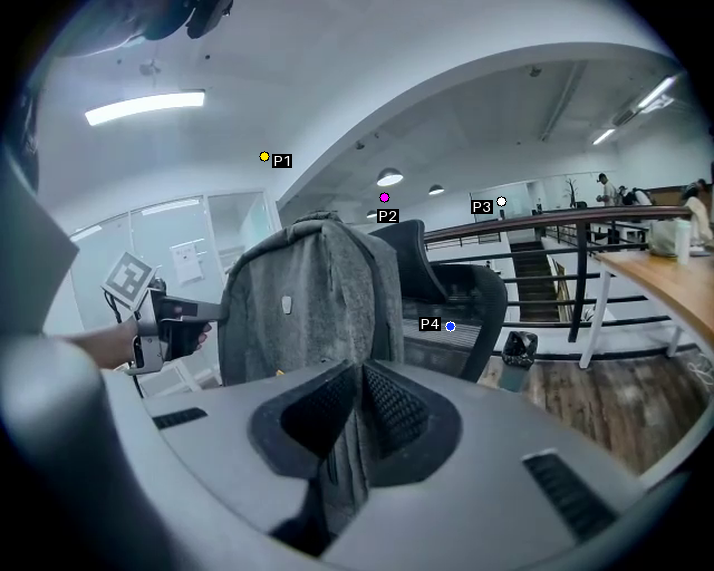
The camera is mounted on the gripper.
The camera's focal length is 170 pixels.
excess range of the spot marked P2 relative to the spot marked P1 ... 395 cm
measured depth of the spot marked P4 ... 30 cm
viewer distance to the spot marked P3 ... 424 cm
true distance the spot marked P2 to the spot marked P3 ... 423 cm
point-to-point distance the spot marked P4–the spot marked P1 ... 347 cm
